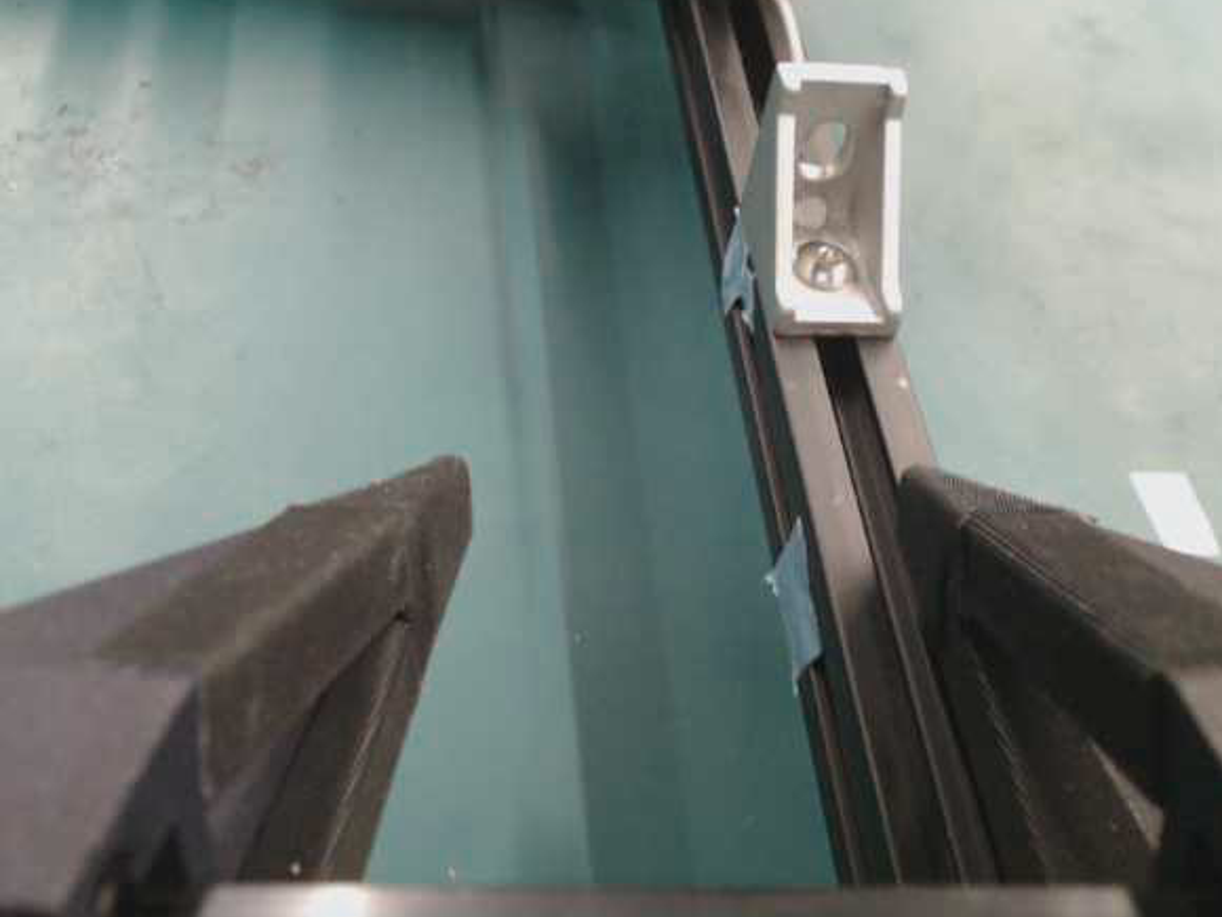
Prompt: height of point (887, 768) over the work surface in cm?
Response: Point (887, 768) is 3 cm above the work surface.

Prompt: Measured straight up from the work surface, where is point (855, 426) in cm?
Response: Measured up from the work surface, point (855, 426) is at 3 cm.

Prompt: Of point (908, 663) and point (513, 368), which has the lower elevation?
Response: The one that's lower is point (513, 368).

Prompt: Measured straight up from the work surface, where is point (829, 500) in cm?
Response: Relative to the work surface, the height of point (829, 500) is 4 cm.

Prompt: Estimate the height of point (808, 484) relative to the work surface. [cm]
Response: Measured up from the work surface, point (808, 484) is at 4 cm.

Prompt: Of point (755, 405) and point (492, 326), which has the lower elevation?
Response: The one that's lower is point (492, 326).

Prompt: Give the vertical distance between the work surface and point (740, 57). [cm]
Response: Measured up from the work surface, point (740, 57) is at 3 cm.

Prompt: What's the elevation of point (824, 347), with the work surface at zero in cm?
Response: Measured up from the work surface, point (824, 347) is at 3 cm.

